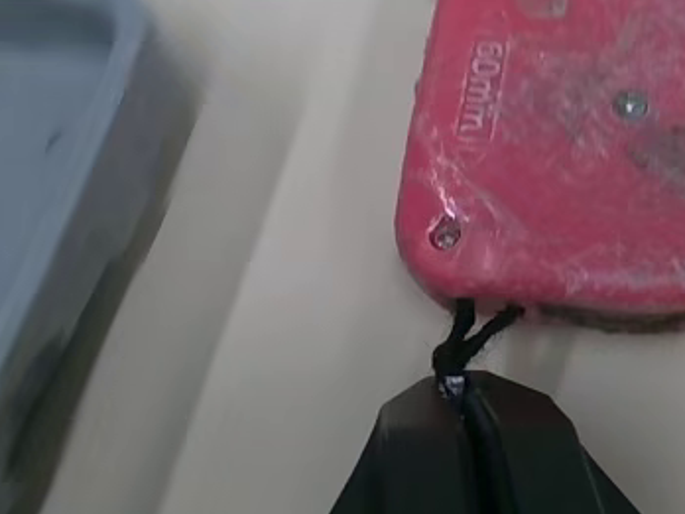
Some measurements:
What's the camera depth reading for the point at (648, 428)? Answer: 99 millimetres
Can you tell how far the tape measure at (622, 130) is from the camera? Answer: 99 millimetres
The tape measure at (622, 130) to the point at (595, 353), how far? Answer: 30 millimetres
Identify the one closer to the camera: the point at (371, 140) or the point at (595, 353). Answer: The point at (595, 353)
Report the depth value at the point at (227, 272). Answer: 123 millimetres
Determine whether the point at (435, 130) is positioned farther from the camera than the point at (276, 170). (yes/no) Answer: No
